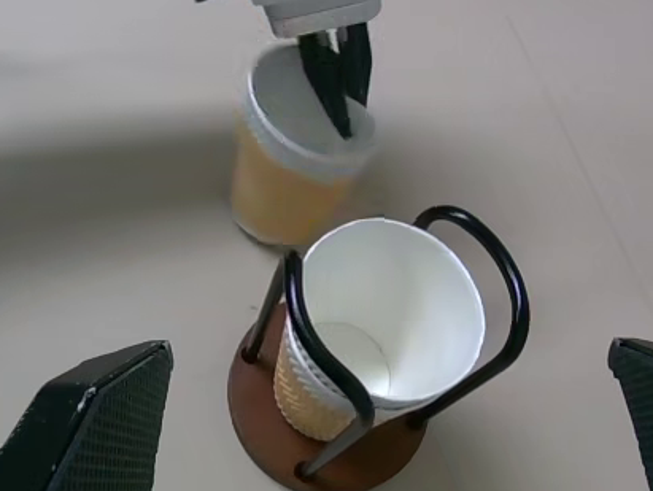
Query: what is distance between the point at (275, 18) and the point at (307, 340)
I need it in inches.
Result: 4.7 inches
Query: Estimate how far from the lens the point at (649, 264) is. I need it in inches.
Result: 16.1 inches
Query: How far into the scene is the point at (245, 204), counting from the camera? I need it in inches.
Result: 13.1 inches
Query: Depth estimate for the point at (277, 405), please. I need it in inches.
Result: 12.1 inches
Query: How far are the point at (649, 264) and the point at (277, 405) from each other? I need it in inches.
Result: 10.5 inches
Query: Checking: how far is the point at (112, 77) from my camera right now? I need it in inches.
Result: 15.0 inches
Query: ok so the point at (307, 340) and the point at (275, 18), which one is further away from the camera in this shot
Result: the point at (275, 18)
